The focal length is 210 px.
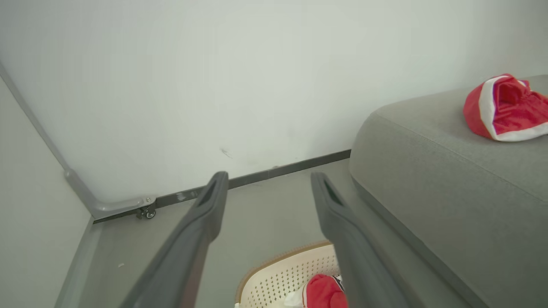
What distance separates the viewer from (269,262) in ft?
1.434

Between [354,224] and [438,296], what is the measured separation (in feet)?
2.193

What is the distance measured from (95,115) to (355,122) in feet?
3.135

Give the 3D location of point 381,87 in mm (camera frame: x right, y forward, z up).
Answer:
(452, 862, 319)

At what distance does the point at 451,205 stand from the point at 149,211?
90.1cm

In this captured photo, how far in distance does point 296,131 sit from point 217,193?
0.789 metres

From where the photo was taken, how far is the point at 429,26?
2.535ft

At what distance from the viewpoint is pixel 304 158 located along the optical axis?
94.0cm

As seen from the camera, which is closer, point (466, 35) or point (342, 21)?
point (342, 21)

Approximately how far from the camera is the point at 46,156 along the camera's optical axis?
22.44 inches

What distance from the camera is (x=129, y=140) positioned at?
2.219 ft

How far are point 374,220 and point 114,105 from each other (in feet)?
2.992

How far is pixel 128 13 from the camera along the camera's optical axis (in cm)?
51.9

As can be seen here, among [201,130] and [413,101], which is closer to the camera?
[413,101]

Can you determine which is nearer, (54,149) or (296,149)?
(54,149)

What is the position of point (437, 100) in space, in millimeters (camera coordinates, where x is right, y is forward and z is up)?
(459, 569, 177)

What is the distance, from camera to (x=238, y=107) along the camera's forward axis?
0.734 m

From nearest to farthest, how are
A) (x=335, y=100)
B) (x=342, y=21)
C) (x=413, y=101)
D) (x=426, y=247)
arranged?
(x=426, y=247), (x=413, y=101), (x=342, y=21), (x=335, y=100)

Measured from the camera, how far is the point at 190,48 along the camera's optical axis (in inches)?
23.77

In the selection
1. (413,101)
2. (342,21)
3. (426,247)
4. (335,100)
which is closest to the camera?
(426,247)

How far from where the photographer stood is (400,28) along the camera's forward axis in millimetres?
748

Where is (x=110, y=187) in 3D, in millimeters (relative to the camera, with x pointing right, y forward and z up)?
(-583, 729, -86)

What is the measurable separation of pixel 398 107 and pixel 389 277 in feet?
2.138
